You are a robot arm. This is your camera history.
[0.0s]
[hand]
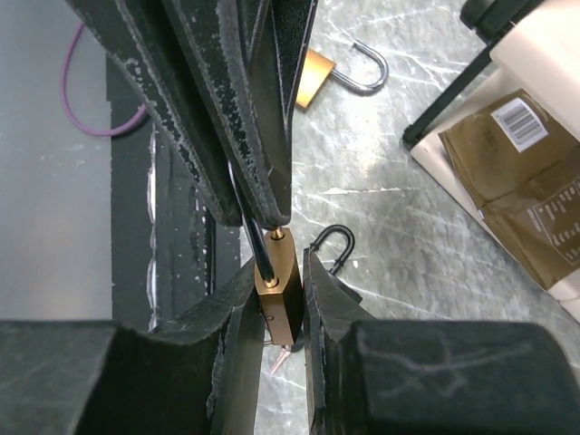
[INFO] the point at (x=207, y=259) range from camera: 16.7 inches
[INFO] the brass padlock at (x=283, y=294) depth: 4.2 inches
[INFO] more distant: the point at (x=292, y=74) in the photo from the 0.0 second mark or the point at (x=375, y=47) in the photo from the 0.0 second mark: The point at (x=375, y=47) in the photo from the 0.0 second mark
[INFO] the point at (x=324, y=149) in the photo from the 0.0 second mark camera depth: 16.8 inches
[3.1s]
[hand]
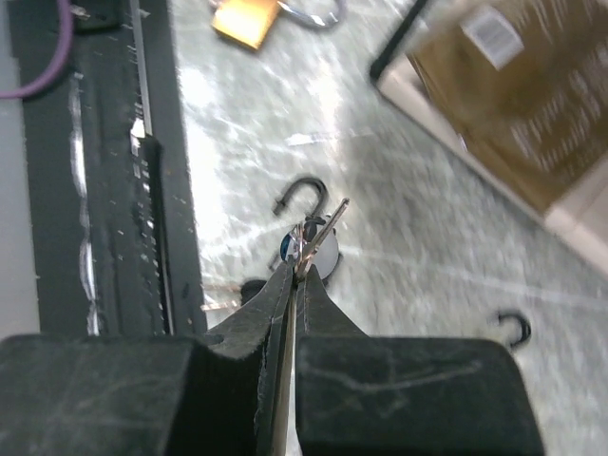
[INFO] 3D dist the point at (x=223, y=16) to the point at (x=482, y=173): 12.0 inches
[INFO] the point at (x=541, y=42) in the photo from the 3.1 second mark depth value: 13.2 inches
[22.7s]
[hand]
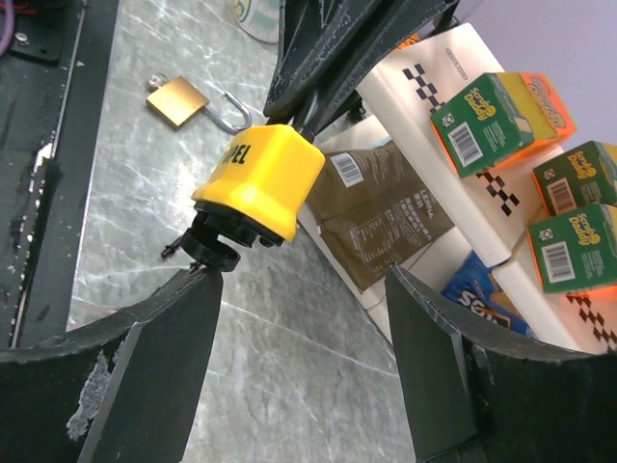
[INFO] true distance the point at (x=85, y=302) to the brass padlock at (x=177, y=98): 10.7 inches
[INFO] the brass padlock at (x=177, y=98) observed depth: 19.2 inches
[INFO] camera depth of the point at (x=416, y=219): 23.4 inches
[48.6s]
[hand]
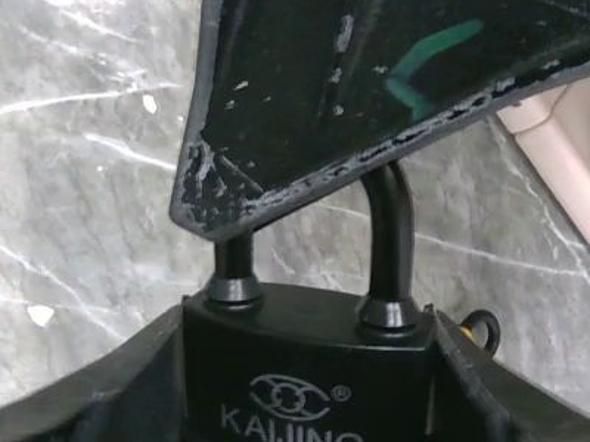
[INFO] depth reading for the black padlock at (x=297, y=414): 4.4 inches
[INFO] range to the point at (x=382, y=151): 3.7 inches
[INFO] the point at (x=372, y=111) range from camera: 3.6 inches
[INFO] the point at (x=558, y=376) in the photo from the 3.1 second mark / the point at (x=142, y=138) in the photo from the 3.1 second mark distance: 18.7 inches
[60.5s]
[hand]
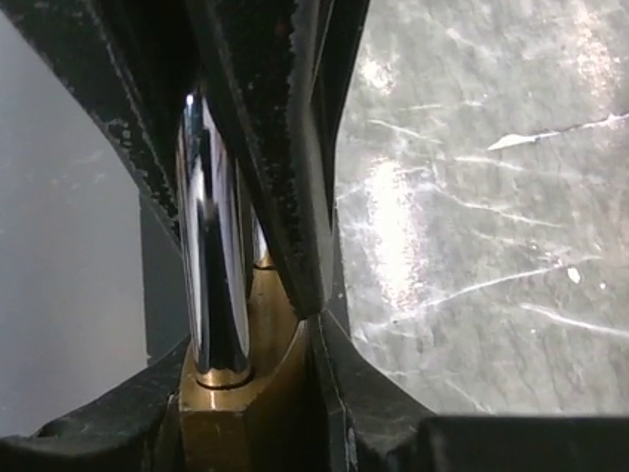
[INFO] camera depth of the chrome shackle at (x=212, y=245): 3.0 inches
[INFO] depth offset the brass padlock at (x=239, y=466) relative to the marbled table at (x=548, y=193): -10.4 inches
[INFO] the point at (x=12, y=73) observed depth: 21.6 inches
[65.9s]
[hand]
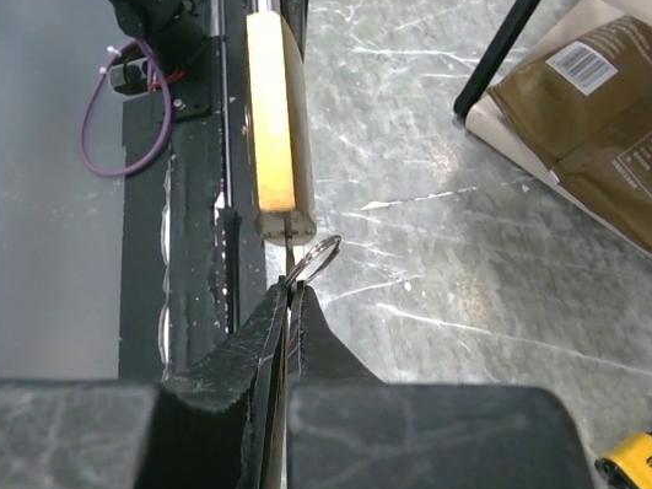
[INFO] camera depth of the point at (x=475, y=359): 16.2 inches
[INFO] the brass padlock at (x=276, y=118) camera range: 4.5 inches
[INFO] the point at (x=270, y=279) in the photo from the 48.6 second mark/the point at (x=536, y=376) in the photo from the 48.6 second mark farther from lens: The point at (x=536, y=376) in the photo from the 48.6 second mark
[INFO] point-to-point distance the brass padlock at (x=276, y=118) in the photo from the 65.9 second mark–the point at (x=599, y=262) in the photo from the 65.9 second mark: 15.5 inches
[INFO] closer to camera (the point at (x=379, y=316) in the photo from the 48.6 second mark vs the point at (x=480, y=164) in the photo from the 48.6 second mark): The point at (x=379, y=316) in the photo from the 48.6 second mark
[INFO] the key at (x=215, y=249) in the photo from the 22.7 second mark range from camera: 5.4 inches
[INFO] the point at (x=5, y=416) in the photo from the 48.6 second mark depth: 3.2 inches
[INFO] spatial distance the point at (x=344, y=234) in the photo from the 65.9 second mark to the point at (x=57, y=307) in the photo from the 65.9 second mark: 12.5 inches
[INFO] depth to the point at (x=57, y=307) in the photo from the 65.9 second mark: 19.9 inches
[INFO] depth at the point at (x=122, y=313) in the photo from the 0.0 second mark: 16.5 inches
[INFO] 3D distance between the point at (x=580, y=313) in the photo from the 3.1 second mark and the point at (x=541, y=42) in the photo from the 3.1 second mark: 10.3 inches
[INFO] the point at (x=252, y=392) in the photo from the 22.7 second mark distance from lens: 16.6 inches
